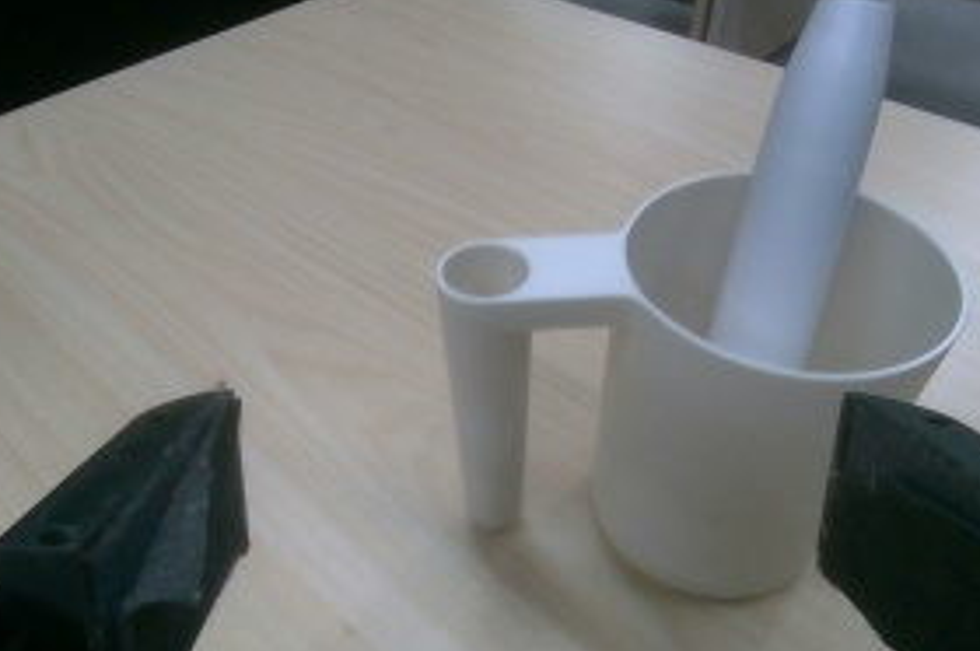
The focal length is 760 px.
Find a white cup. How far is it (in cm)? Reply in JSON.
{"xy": [715, 421], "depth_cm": 16.4}
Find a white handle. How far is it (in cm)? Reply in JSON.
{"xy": [519, 285], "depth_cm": 17.4}
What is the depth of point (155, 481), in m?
0.075
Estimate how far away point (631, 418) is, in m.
0.187
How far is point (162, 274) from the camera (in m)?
0.334
